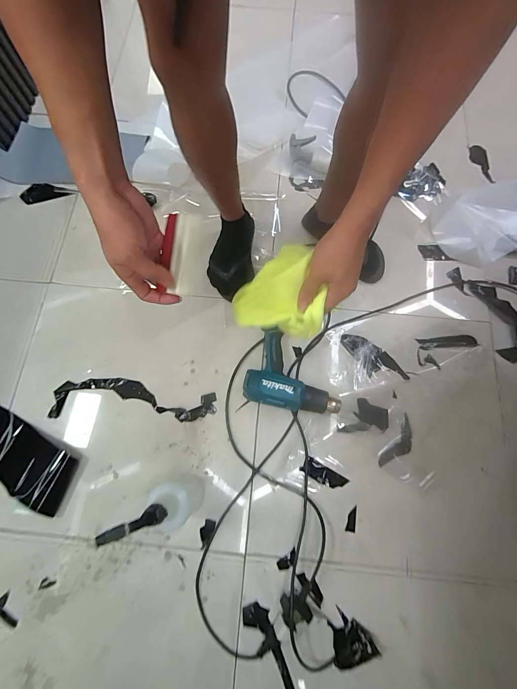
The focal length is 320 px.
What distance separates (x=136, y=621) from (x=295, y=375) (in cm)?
61.1

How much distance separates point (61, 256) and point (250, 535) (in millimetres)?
887

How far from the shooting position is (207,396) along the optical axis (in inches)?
31.68

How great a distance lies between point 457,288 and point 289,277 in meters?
0.69

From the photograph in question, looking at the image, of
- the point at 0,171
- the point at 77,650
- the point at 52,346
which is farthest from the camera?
the point at 0,171

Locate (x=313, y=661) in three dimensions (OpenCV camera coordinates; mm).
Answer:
(110, 634, 648)

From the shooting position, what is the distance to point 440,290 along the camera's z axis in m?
0.91

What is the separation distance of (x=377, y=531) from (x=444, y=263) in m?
0.73

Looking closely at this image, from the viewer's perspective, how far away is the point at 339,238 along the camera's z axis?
40.6 cm

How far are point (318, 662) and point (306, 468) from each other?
36.1cm

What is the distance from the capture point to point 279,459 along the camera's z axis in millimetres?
762

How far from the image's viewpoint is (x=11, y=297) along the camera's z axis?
897 mm

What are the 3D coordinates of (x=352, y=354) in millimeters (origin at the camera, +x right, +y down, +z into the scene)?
(243, 26, 837)

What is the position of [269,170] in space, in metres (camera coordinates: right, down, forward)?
(0.035, -0.551, 1.023)

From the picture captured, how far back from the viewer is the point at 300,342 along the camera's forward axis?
0.85 metres

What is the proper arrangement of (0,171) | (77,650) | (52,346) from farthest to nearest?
1. (0,171)
2. (52,346)
3. (77,650)

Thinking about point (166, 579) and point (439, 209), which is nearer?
point (166, 579)

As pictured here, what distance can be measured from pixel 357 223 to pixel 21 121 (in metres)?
1.21

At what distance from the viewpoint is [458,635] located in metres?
0.66

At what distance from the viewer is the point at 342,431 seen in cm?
78.1

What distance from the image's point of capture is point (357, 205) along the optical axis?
388 mm

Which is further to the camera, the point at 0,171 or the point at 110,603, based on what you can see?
the point at 0,171
